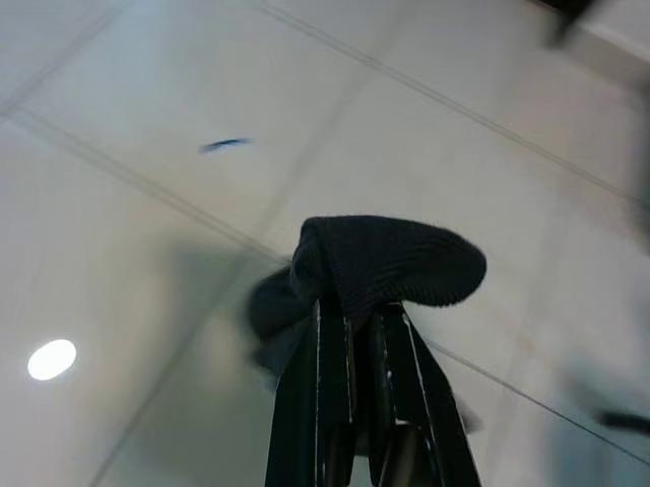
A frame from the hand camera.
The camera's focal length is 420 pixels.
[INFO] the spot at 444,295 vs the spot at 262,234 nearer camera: the spot at 444,295
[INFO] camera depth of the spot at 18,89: 87 centimeters
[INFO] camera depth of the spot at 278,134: 91 centimeters
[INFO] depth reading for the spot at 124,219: 81 centimeters
